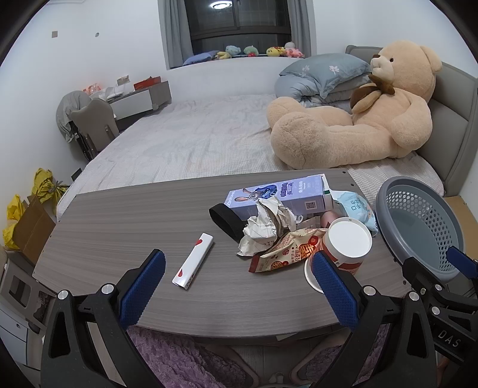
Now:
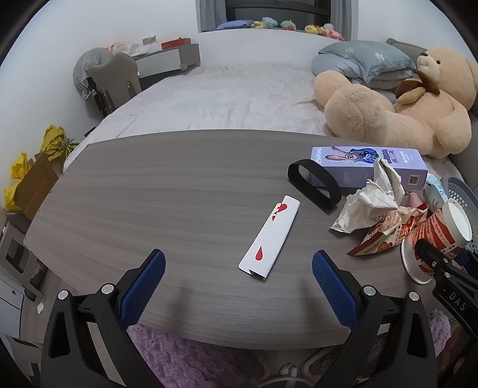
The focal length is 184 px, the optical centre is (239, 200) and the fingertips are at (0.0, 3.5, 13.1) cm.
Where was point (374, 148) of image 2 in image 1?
[279, 182]
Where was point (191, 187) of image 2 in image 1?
[147, 231]
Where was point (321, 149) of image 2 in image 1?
[234, 192]
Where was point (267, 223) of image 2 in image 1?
[191, 253]
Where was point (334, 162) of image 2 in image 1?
[239, 203]
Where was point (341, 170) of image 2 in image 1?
[244, 208]
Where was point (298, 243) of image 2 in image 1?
[211, 265]
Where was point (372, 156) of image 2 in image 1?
[270, 192]
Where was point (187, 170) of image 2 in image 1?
[145, 218]
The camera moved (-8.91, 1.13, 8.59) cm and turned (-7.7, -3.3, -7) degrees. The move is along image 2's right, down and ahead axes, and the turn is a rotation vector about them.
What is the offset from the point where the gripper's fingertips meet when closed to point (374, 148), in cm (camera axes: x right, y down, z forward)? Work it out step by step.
Same point in image 1: (279, 182)
Lens distortion: too large to triangulate
Depth by eye: about 17.2 cm
Right of the camera: about 16.4 cm
Down from the camera: about -6.3 cm
Offset = (right, down, depth) - fingertips = (16.4, -6.3, 17.2) - (0.0, 3.5, 13.1) = (16.4, -9.8, 4.1) cm
Between the fingers? no
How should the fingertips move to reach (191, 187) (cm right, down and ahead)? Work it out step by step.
Same point in image 1: (147, 231)
Lens distortion: too large to triangulate
Depth by eye: about 21.9 cm
Right of the camera: about -5.9 cm
Down from the camera: about -1.5 cm
Offset = (right, down, depth) - fingertips = (-5.9, -1.5, 21.9) - (0.0, 3.5, 13.1) = (-5.9, -5.0, 8.8) cm
Between the fingers? no
